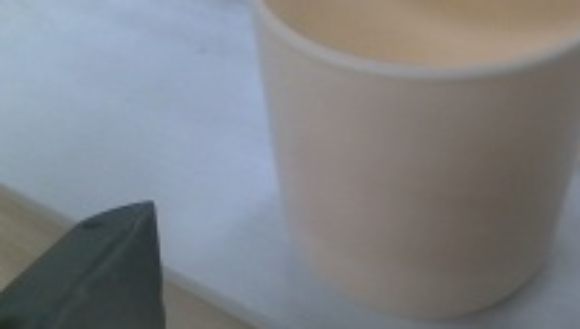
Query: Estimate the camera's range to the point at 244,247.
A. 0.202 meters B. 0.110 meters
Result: A.
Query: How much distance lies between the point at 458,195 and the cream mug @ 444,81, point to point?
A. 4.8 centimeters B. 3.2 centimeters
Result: B.
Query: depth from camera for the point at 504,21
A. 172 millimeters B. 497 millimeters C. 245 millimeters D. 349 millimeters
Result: A.
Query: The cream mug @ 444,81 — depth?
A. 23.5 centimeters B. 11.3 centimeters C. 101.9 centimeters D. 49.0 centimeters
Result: B.
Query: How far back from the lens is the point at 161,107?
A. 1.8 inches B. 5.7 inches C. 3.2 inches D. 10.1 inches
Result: D.
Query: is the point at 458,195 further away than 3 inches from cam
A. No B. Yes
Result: B.
